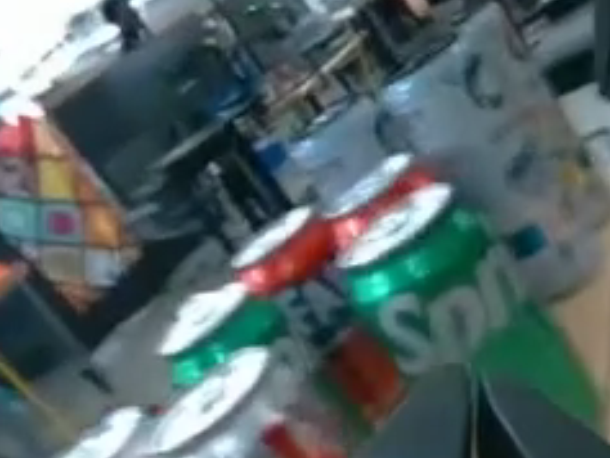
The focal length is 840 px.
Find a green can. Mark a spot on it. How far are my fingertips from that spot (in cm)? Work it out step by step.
Where the fingertips would meet: at (473, 402), depth ≈ 11.0 cm
Green can: at (436, 292), depth ≈ 31.3 cm
Ahead = object depth - fingertip depth = 31.3 - 11.0 = 20.3 cm
Right of the fingertips ≈ 0.5 cm
Down from the fingertips ≈ -0.6 cm
Distance = sqrt(ahead^2 + right^2 + down^2) = sqrt(20.3^2 + 0.5^2 + (-0.6)^2) = 20.3 cm
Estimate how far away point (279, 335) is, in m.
0.393
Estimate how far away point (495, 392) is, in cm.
9.6
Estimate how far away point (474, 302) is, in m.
0.318
